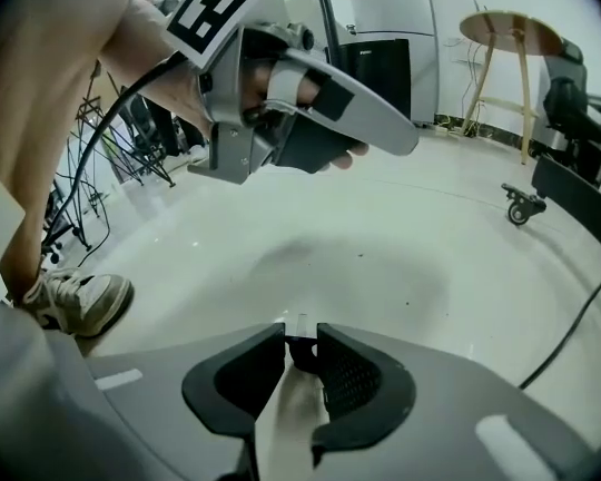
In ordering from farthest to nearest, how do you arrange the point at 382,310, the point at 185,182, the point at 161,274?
the point at 185,182 > the point at 161,274 > the point at 382,310

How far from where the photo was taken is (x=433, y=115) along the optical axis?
0.845m

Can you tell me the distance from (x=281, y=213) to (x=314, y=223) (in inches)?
2.73

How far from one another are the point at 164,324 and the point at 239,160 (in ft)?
0.654

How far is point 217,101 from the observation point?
78 millimetres

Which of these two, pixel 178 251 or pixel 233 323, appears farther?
pixel 178 251

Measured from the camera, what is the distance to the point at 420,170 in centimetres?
34.1

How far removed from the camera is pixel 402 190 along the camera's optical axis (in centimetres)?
27.8

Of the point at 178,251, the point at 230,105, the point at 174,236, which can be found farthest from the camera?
the point at 174,236

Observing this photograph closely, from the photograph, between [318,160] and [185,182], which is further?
[185,182]

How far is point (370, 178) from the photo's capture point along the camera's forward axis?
33.3 centimetres

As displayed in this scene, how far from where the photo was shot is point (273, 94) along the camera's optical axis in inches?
3.38

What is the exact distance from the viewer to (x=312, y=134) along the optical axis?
0.380 ft

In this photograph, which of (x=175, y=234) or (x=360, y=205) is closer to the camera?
(x=360, y=205)

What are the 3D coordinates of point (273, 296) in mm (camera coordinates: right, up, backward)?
(-28, -57, -164)

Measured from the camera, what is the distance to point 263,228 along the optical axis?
25.7 centimetres

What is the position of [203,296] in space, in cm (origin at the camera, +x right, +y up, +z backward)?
(-11.6, -6.7, -17.7)

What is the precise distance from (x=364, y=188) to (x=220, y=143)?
26.4 centimetres

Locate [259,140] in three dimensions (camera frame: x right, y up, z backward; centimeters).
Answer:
(-3.0, 7.5, -11.3)

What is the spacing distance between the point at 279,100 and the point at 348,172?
0.326 metres

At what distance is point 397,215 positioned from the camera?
226 mm

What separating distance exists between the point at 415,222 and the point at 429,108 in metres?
1.324

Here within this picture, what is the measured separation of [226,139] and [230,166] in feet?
0.071
